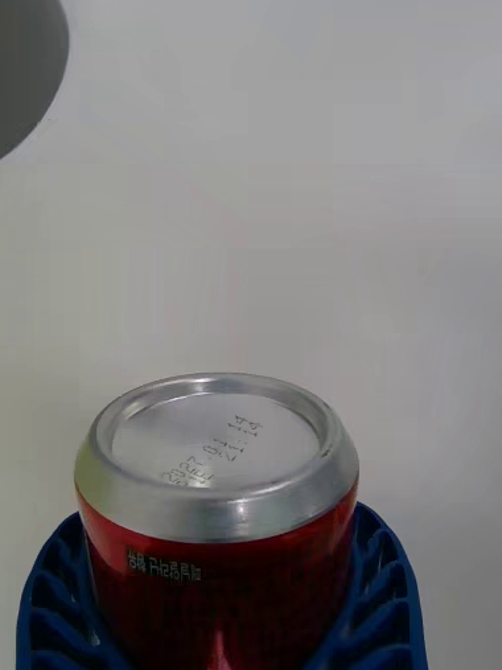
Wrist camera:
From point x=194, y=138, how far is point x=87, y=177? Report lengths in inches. 2.5 in
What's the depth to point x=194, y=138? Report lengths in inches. 11.1 in
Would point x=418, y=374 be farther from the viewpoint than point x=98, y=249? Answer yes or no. no
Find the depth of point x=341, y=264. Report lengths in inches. 10.0 in
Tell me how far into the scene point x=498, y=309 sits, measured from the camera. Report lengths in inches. 9.3 in
